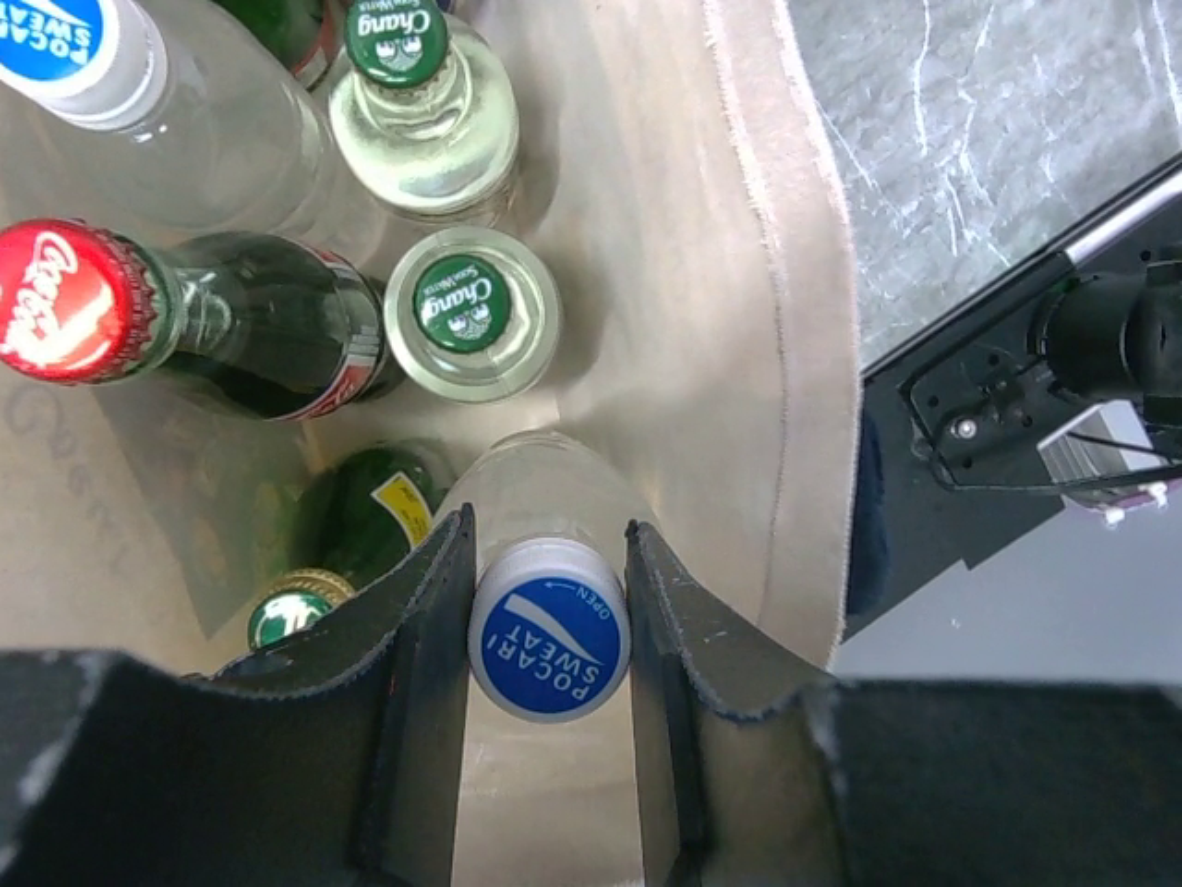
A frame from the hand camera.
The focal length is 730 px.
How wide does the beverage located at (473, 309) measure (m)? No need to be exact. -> ~0.06 m
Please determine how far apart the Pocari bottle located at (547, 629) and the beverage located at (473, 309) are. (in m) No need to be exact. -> ~0.10 m
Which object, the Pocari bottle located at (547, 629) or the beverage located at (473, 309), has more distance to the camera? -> the beverage
